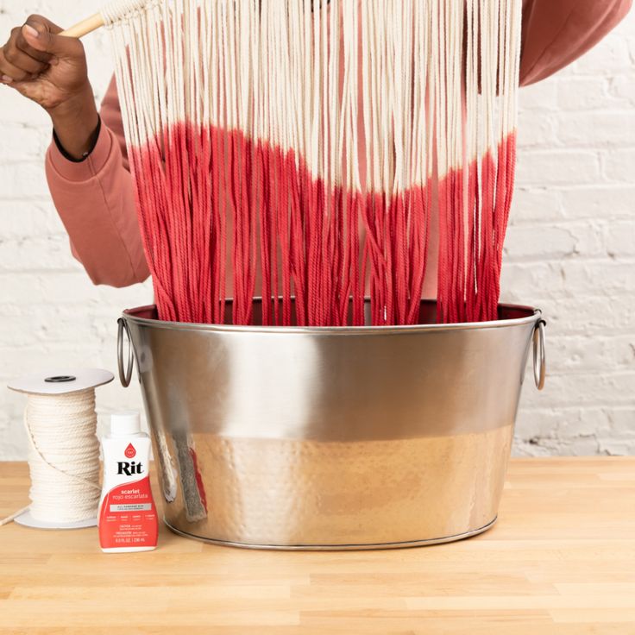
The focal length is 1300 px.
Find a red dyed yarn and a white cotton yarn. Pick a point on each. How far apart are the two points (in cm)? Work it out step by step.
Red dyed yarn: pixel (312, 235), depth ≈ 154.4 cm
White cotton yarn: pixel (64, 457), depth ≈ 164.0 cm
Offset across the image ≈ 41.5 cm
Depth offset = 164.0 − 154.4 = 9.6 cm
Straight-line distance = √(offset across the image² + depth offset²) = √(41.5² + 9.6²) = 42.6 cm
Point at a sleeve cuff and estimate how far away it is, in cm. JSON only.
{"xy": [84, 164], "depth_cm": 185.6}
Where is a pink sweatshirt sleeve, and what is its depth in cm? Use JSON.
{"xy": [101, 204], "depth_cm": 195.4}
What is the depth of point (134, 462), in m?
1.544
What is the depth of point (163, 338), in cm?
152.4
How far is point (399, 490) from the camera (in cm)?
151.8
